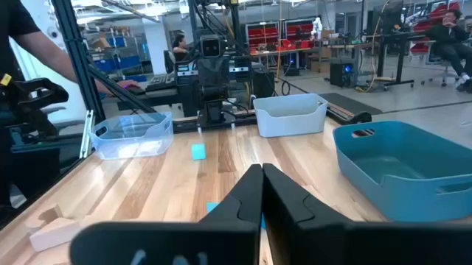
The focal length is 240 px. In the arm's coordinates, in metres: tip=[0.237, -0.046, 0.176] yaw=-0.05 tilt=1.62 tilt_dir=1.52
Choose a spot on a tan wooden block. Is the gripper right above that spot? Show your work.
Tan wooden block: at (60, 231)
Where the gripper would land: below the image
Gap right in the image: about -0.299 m
Gap up in the image: about 0.194 m
Image right, in the arm's axes = (cos(yaw), sin(yaw)) = (cos(-0.05), sin(-0.05)) = (0.999, -0.050)
Image up, in the arm's axes = (-sin(yaw), cos(yaw)) = (0.050, 0.999)
Move = gap right * image right + gap up * image up = -0.299 * (0.999, -0.050) + 0.194 * (0.050, 0.999) = (-0.289, 0.209) m
New position = tip + move = (0.237, -0.046) + (-0.289, 0.209) = (-0.052, 0.163) m
Length of the move = sqrt((-0.289)^2 + 0.209^2) = 0.357 m
Lined up (within 0.02 m)? 0.357 >= 0.02, so no
